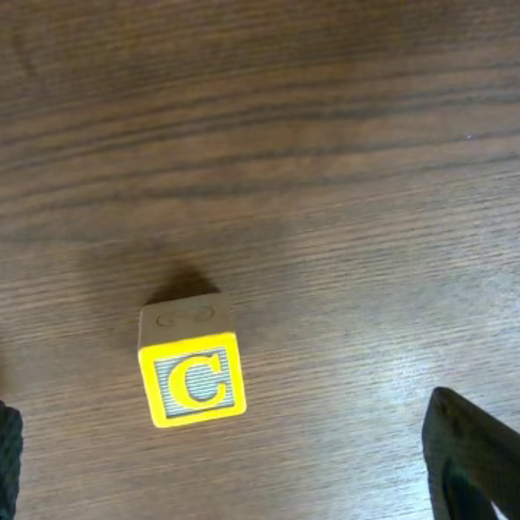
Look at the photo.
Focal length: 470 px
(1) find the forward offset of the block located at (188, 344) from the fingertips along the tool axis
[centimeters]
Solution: 4.3
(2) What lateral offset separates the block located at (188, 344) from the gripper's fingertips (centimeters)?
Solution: 0.5 left
